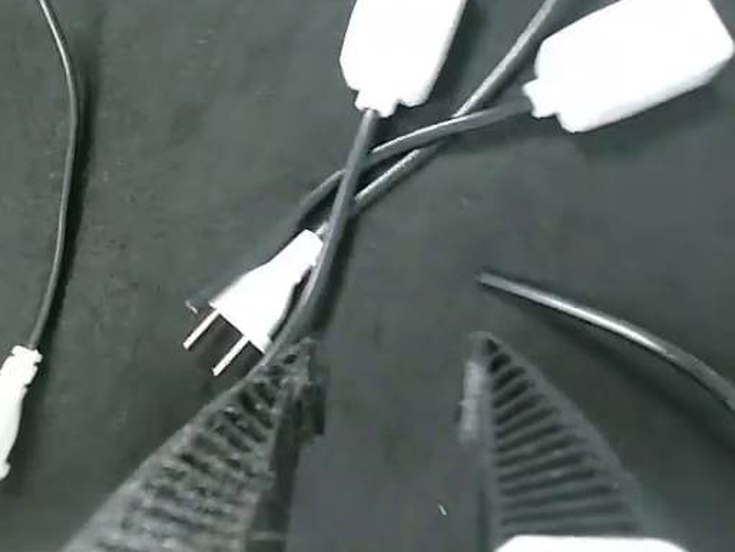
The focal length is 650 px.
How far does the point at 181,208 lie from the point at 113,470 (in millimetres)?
86

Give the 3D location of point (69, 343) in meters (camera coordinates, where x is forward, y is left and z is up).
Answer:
(0.216, 0.097, -0.022)

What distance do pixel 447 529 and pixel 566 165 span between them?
0.386 feet

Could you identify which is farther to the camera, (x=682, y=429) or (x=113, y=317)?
(x=113, y=317)

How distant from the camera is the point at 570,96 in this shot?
0.634 feet

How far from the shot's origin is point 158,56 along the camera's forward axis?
228mm

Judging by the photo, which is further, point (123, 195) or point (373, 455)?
point (123, 195)

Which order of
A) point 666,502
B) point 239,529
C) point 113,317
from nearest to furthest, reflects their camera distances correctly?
point 239,529 → point 666,502 → point 113,317

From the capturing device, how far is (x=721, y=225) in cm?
19.7

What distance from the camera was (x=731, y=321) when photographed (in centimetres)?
19.3

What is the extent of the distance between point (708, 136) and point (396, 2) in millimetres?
106

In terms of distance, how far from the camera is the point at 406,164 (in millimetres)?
211

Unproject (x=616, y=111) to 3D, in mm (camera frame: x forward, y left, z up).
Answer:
(194, -75, 49)

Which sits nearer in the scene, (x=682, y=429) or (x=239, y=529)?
(x=239, y=529)

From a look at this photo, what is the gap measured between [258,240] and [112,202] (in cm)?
5.2

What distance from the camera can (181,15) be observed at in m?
0.230

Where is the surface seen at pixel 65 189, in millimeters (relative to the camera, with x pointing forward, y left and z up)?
(222, 101, 29)

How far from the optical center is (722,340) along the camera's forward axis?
7.56 inches

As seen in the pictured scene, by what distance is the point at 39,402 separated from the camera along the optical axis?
21.4 cm

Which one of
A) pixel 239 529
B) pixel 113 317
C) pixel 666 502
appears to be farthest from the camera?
pixel 113 317

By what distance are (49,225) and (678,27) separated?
0.208 metres

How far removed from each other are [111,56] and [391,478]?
172 millimetres

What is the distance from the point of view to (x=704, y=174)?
0.200m
